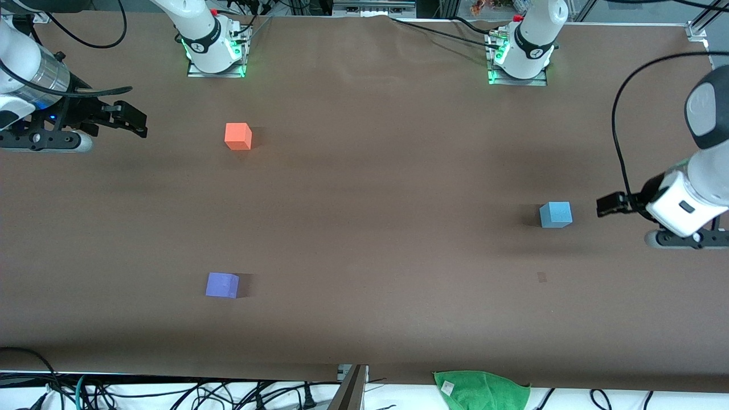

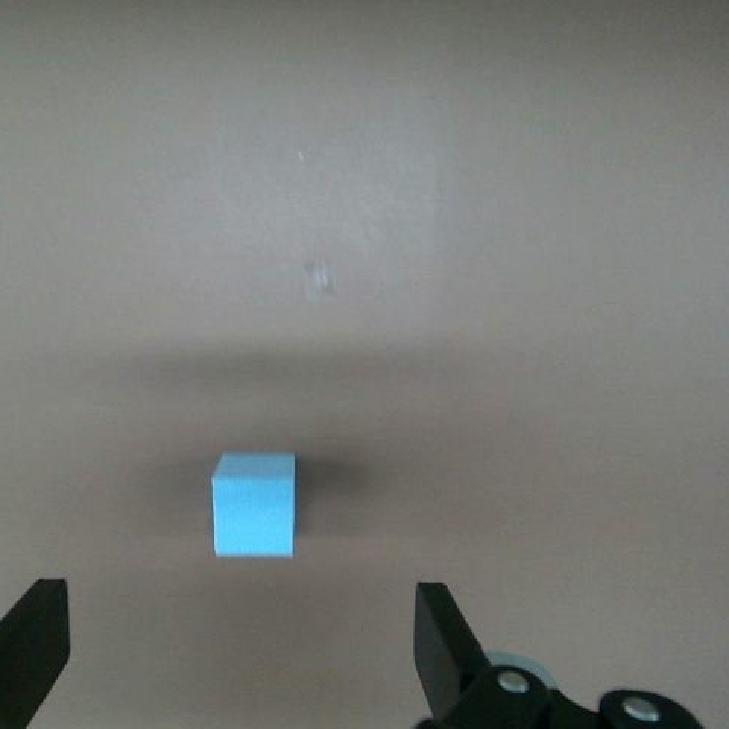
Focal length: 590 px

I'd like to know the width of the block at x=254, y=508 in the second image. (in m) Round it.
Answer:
0.06m
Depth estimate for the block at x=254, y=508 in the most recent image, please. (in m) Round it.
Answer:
0.43m
